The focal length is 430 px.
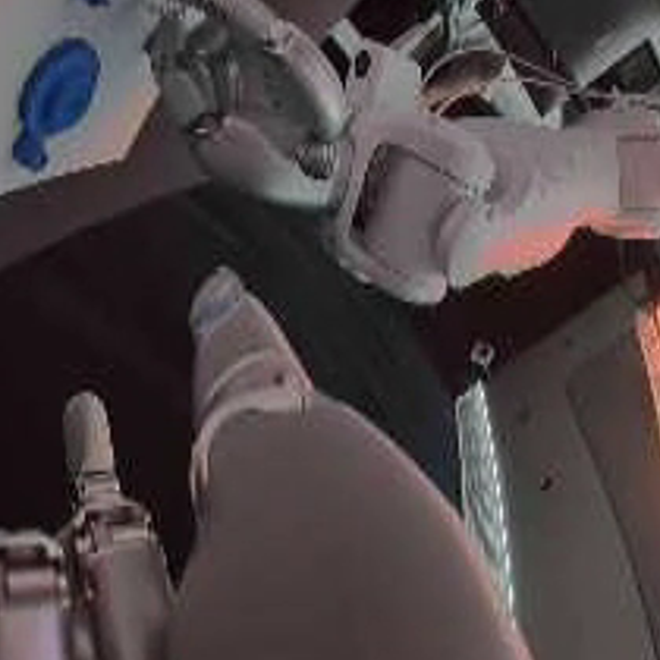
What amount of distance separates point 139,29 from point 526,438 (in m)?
2.457

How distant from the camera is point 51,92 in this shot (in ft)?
0.724

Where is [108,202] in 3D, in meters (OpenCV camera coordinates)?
(-0.248, -0.133, 0.455)

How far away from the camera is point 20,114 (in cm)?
22.0

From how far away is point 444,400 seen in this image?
2.810 m

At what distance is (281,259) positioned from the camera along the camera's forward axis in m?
1.667

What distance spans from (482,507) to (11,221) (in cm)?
227.2

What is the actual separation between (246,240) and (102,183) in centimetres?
110.3

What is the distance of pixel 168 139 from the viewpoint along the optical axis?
482mm

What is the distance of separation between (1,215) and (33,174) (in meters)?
0.040

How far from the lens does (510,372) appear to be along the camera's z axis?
9.298ft

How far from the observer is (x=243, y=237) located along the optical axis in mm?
1493

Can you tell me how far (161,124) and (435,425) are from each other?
2210 millimetres

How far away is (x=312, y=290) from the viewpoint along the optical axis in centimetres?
177.8

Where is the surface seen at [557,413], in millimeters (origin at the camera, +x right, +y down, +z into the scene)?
(1306, 293, 2302)

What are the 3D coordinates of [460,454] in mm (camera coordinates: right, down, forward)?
(817, 564, 2563)

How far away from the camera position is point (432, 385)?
105.73 inches
